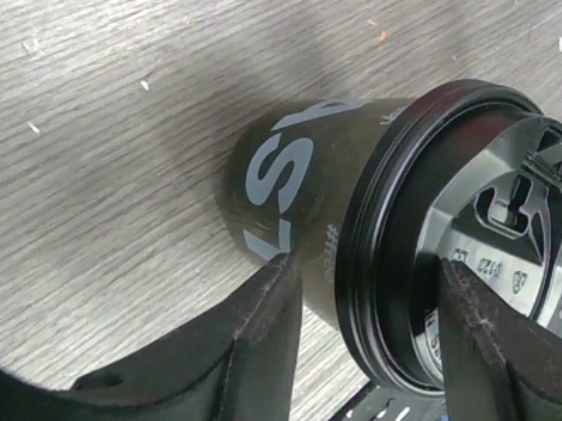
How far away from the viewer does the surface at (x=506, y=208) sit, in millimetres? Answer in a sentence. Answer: The depth of the surface at (x=506, y=208) is 149 millimeters.
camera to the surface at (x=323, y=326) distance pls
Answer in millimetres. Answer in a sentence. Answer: In this image, the depth of the surface at (x=323, y=326) is roughly 267 millimeters.
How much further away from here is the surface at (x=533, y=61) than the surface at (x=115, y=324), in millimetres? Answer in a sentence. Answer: The camera's distance to the surface at (x=533, y=61) is greater than its distance to the surface at (x=115, y=324) by 109 millimeters.
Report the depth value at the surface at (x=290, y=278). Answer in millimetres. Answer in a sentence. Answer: The camera's distance to the surface at (x=290, y=278) comes out to 132 millimeters.
